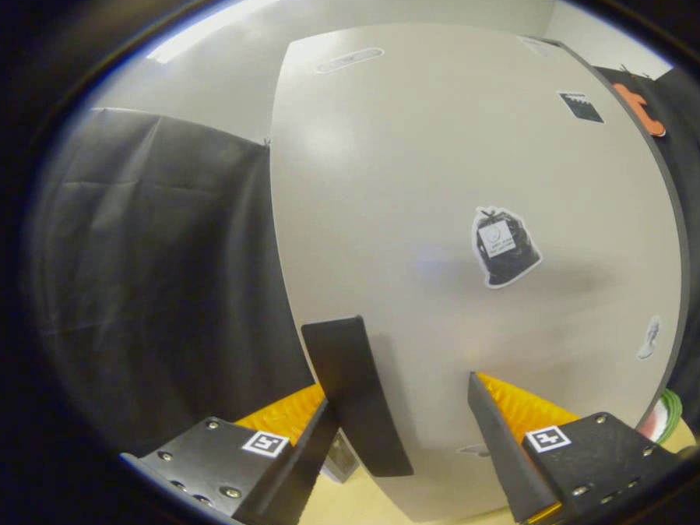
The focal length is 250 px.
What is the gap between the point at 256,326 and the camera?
28.47 inches

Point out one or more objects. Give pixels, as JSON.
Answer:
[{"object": "pale shoe cabinet door", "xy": [452, 167]}, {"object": "black strip handle", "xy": [353, 394]}]

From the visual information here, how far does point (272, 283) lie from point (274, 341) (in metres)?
0.214

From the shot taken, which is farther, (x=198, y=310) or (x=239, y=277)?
(x=239, y=277)

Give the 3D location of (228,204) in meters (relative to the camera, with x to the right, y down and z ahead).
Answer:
(-0.406, -0.216, 0.751)

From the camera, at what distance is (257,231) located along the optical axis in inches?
32.48

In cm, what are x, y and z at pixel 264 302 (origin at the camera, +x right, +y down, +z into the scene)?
(-27.7, 13.8, 77.3)

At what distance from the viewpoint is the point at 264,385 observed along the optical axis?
0.661 metres

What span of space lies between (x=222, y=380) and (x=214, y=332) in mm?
151

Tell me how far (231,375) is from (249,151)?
88.2cm

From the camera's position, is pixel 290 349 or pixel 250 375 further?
pixel 290 349

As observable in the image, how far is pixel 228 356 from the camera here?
621 millimetres

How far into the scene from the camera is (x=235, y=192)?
2.561ft

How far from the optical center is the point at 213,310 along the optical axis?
636 mm

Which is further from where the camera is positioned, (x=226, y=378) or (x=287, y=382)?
(x=287, y=382)

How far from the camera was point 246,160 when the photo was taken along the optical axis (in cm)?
84.6

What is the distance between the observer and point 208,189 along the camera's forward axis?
2.268ft

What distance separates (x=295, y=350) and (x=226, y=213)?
1.801ft
